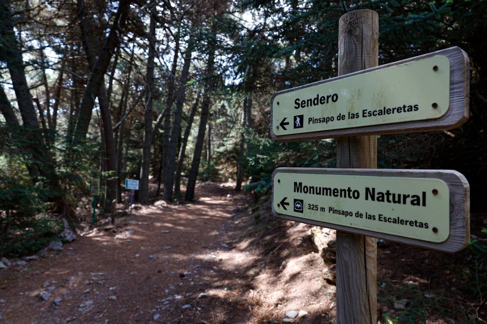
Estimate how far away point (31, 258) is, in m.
5.771
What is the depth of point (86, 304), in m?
4.262
